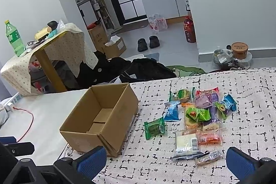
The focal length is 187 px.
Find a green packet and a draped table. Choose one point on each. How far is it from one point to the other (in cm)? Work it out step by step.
Green packet: pixel (154, 128), depth ≈ 48.1 cm
Draped table: pixel (43, 58), depth ≈ 98.4 cm
Gap in the image plane ≈ 83.0 cm
Depth gap = 98.4 − 48.1 = 50.3 cm
Total distance = √(gap in the image plane² + depth gap²) = √(83.0² + 50.3²) = 97.1 cm
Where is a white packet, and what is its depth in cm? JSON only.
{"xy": [186, 143], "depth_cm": 41.5}
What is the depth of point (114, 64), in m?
1.678
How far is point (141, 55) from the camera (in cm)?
193.4
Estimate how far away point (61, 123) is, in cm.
65.1
